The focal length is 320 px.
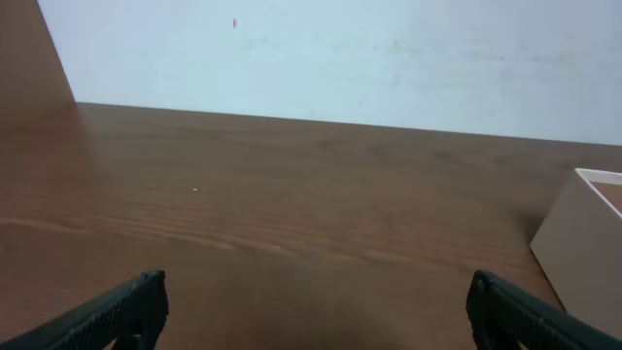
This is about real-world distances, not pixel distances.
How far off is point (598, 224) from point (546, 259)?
7.4 cm

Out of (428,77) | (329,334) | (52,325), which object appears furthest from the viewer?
(428,77)

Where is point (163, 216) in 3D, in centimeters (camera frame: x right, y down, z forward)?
(-17.1, 4.7, 36.1)

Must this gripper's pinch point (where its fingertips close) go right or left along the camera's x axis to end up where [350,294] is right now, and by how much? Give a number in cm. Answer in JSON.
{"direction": "right", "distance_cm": 3.4}

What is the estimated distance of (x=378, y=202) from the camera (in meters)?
0.401

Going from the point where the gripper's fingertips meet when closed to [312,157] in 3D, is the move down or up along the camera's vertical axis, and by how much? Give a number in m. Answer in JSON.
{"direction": "up", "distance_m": 0.061}

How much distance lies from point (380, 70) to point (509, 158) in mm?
260

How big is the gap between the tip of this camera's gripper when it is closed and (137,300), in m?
0.047

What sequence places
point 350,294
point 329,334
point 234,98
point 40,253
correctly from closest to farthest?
point 329,334 < point 350,294 < point 40,253 < point 234,98

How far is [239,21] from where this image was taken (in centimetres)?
52.9

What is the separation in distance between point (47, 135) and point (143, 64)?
20.0cm

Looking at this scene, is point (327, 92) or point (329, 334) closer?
point (329, 334)

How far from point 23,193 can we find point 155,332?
1.406 feet

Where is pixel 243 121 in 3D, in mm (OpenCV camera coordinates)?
(-132, -103, 600)

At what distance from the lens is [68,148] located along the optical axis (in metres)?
0.484

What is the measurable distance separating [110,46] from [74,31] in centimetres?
6.6

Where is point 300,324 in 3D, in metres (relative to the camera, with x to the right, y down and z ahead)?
(-0.010, 0.122, 0.258)

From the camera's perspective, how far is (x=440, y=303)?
280 millimetres

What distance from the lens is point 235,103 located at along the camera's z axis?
61.2cm

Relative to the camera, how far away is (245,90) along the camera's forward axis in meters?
0.595

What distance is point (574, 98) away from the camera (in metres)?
0.541

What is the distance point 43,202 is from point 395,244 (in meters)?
0.412

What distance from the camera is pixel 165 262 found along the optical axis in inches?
11.96

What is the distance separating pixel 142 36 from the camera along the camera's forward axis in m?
0.561

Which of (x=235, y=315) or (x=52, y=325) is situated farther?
(x=235, y=315)

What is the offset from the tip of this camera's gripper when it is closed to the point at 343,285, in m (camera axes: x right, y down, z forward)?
(0.029, 0.068, 0.197)

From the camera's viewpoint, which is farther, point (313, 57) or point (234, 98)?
point (234, 98)
